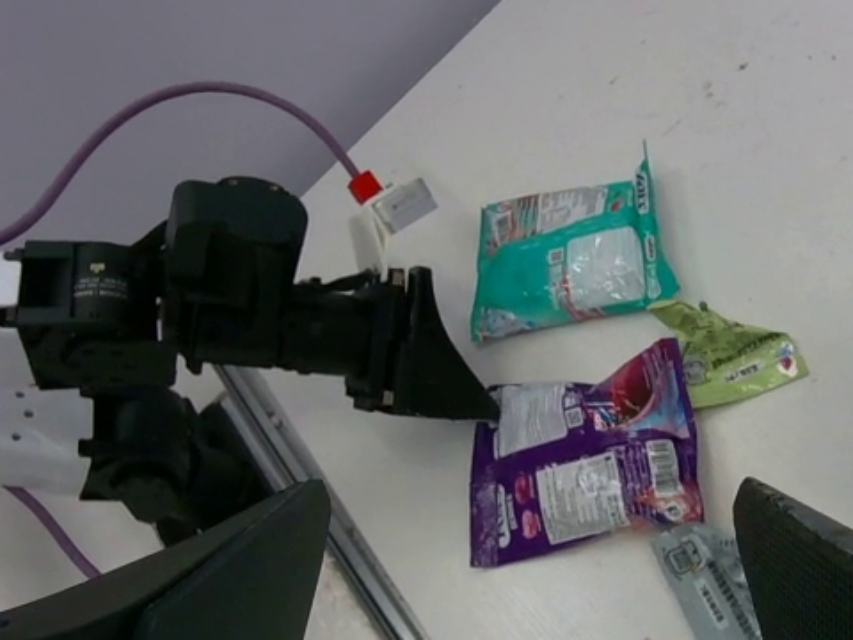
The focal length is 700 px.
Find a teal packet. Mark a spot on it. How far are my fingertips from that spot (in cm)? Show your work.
Where the fingertips would meet: pixel (526, 479), depth ≈ 14.9 cm
Teal packet: pixel (573, 255), depth ≈ 53.4 cm
Forward = object depth − fingertip depth = 53.4 − 14.9 = 38.5 cm
Right of the fingertips ≈ 3.2 cm
Down from the fingertips ≈ -12.5 cm
Distance = √(forward² + right² + down²) = √(38.5² + 3.2² + (-12.5)²) = 40.6 cm
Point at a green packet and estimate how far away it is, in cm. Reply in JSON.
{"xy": [738, 361], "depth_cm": 47.4}
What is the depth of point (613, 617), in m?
0.445
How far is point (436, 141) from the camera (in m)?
0.704
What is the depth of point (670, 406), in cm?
44.7
